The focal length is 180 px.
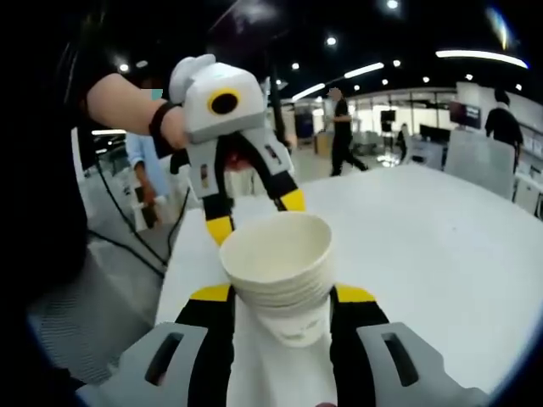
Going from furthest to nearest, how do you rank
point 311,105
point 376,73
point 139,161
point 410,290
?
point 311,105
point 376,73
point 139,161
point 410,290

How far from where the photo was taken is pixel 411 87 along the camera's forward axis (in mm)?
3177

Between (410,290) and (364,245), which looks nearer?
(410,290)

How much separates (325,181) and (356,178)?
13.4cm

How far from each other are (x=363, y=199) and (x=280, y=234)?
1.387ft

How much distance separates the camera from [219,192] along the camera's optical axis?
0.149 metres

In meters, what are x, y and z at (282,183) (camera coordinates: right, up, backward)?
(0.002, 0.020, -0.157)

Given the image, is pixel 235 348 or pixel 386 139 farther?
pixel 386 139

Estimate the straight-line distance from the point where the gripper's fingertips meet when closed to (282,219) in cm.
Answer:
4.7

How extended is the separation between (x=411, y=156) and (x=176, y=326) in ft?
8.051

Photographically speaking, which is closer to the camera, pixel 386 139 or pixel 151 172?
pixel 151 172

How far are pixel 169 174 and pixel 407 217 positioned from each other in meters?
1.302

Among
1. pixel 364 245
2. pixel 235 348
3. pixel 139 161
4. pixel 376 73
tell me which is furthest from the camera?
pixel 376 73

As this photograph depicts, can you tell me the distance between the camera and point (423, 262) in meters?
0.220

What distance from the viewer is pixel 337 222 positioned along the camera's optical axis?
0.383m

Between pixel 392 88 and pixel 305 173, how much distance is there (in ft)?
12.693

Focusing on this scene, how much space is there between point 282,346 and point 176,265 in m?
0.249

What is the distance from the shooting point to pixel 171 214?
1133 mm

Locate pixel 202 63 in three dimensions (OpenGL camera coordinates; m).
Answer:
(-0.071, 0.129, -0.112)

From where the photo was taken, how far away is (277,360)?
0.445 ft

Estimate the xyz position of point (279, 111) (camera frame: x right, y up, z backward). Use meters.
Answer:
(-0.004, 0.386, -0.661)

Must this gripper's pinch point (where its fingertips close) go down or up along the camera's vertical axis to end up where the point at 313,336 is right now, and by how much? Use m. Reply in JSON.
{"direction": "down", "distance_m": 0.055}

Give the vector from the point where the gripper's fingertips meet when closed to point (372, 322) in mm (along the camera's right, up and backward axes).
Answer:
(30, 3, 67)

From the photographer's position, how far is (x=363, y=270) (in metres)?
0.243

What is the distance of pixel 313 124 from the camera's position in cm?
513.7

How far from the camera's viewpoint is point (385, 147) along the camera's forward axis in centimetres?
410.7

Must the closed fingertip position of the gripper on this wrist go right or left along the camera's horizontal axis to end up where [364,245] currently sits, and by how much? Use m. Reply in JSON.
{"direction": "right", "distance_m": 0.140}
